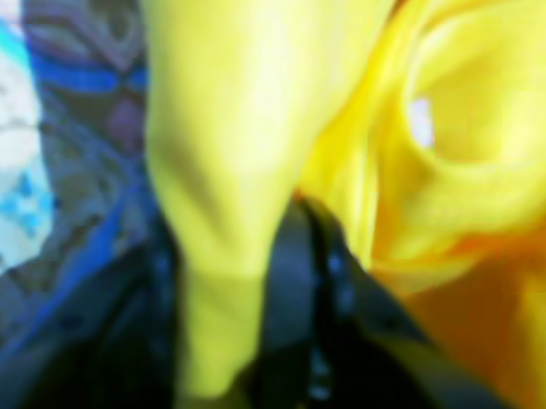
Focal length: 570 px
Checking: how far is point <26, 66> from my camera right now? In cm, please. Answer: 11.6
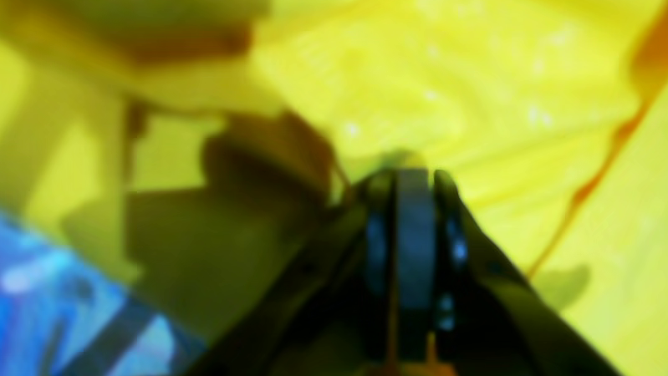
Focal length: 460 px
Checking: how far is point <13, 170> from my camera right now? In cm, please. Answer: 11.6
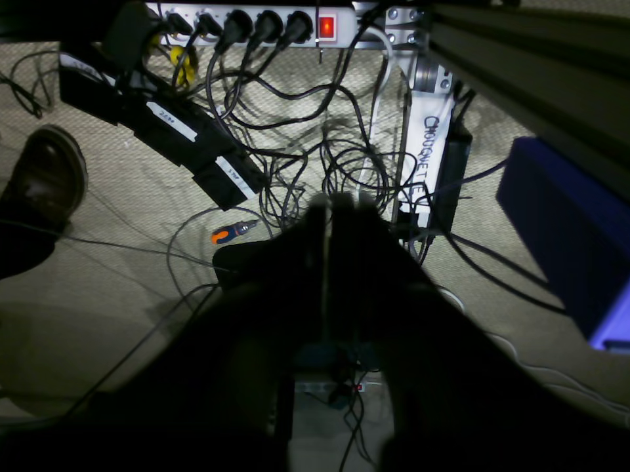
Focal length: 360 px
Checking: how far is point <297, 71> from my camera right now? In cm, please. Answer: 65.5
